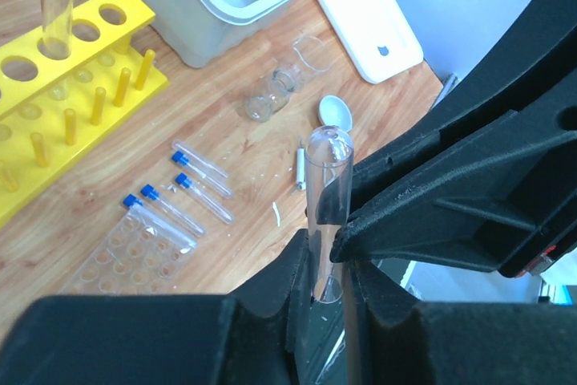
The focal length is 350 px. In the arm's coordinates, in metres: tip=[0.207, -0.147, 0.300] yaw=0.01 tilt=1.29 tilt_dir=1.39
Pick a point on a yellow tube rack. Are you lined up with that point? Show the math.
Yellow tube rack: pixel (51, 114)
Spot straight below the gripper: (326, 239)
Error right in the picture ≈ -0.152 m
Error up in the picture ≈ 0.152 m
Picture right, in the arm's axes = (cos(yaw), sin(yaw)) = (cos(0.01), sin(0.01)) = (1.000, 0.010)
Picture up, in the arm's axes = (-sin(yaw), cos(yaw)) = (-0.010, 1.000)
Move = error right * picture right + error up * picture up = -0.152 * (1.000, 0.010) + 0.152 * (-0.010, 1.000) = (-0.154, 0.150) m
Target = tip + move = (0.207, -0.147) + (-0.154, 0.150) = (0.053, 0.003) m
Length of the move = sqrt((-0.154)^2 + 0.150^2) = 0.215 m
Lined up (within 0.02 m)? 0.215 >= 0.02, so no
